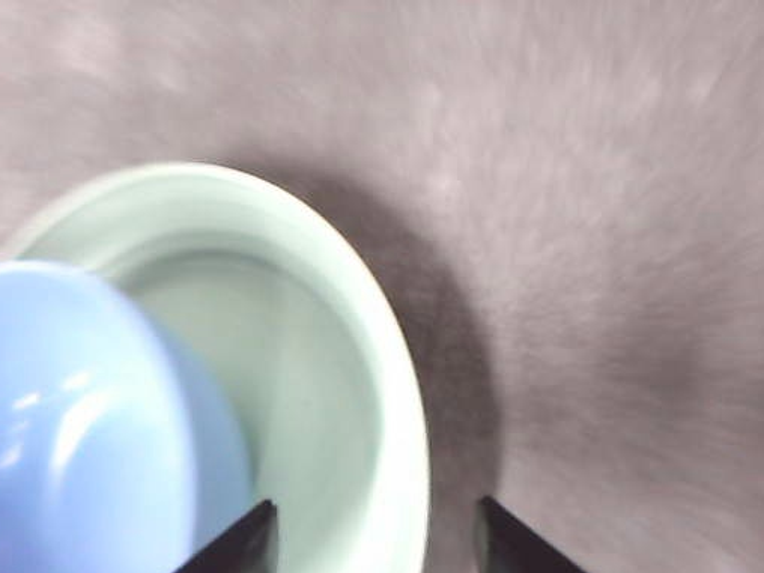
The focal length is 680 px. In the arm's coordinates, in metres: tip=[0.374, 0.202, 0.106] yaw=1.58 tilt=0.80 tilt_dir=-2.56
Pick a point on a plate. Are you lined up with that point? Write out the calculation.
Plate: at (333, 390)
Where the gripper would land, going straight down: (503, 534)
Gap right in the image ≈ -0.044 m
Gap up in the image ≈ 0.040 m
Image right, in the arm's axes = (cos(yaw), sin(yaw)) = (cos(1.58), sin(1.58)) = (-0.009, 1.000)
Image up, in the arm's axes = (-sin(yaw), cos(yaw)) = (-1.000, -0.009)
Move = gap right * image right + gap up * image up = -0.044 * (-0.009, 1.000) + 0.040 * (-1.000, -0.009) = (-0.040, -0.044) m
Goal = tip + move = (0.374, 0.202) + (-0.040, -0.044) = (0.334, 0.158) m
Distance to move = sqrt((-0.040)^2 + (-0.044)^2) = 0.059 m
Lined up (within 0.02 m)? 0.059 >= 0.02, so no
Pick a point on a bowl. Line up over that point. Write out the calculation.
Bowl: at (32, 465)
Where the gripper would land, going straight down: (503, 534)
Gap right in the image ≈ -0.153 m
Gap up in the image ≈ 0.022 m
Image right, in the arm's axes = (cos(yaw), sin(yaw)) = (cos(1.58), sin(1.58)) = (-0.009, 1.000)
Image up, in the arm's axes = (-sin(yaw), cos(yaw)) = (-1.000, -0.009)
Move = gap right * image right + gap up * image up = -0.153 * (-0.009, 1.000) + 0.022 * (-1.000, -0.009) = (-0.021, -0.153) m
Goal = tip + move = (0.374, 0.202) + (-0.021, -0.153) = (0.353, 0.049) m
Distance to move = sqrt((-0.021)^2 + (-0.153)^2) = 0.154 m
Lined up to begin with (within 0.02 m)? 0.154 >= 0.02, so no
